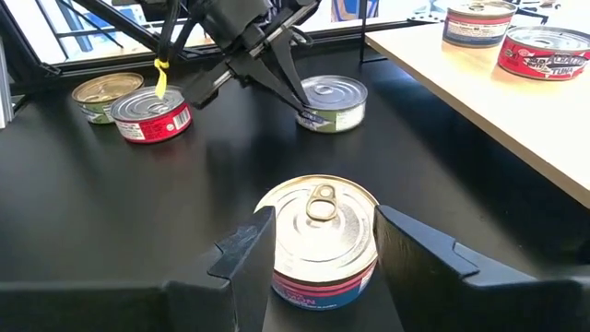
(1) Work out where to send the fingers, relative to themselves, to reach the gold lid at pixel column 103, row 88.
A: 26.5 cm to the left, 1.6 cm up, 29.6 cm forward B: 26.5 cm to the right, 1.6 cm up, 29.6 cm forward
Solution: A
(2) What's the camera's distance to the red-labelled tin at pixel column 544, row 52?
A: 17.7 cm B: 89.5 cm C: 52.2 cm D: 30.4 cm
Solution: D
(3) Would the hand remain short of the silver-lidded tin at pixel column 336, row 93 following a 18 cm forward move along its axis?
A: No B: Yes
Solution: B
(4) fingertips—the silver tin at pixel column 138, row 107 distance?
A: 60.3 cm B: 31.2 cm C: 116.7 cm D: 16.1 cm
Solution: B
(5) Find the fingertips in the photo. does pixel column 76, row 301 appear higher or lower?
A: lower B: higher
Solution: A
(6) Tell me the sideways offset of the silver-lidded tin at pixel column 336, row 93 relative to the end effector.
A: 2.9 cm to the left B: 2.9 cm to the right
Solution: B
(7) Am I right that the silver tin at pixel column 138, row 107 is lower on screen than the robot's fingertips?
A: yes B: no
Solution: B
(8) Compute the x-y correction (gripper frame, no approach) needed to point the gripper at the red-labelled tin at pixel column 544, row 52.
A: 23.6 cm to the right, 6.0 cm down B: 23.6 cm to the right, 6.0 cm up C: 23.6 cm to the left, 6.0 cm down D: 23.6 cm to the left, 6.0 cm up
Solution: B
